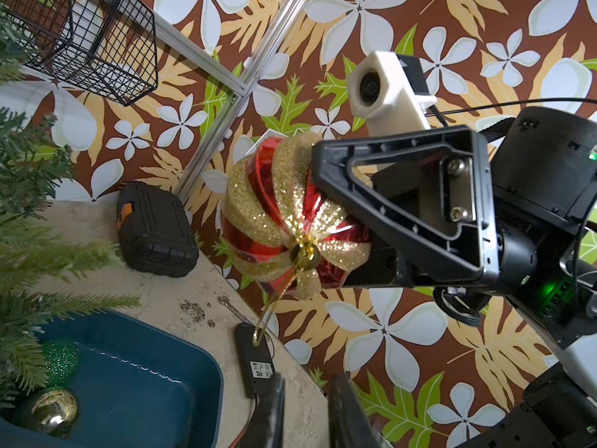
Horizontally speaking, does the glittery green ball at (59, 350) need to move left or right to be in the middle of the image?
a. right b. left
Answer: a.
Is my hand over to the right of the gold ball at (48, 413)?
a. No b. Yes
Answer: b.
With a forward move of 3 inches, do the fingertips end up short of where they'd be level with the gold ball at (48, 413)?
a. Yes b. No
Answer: a.
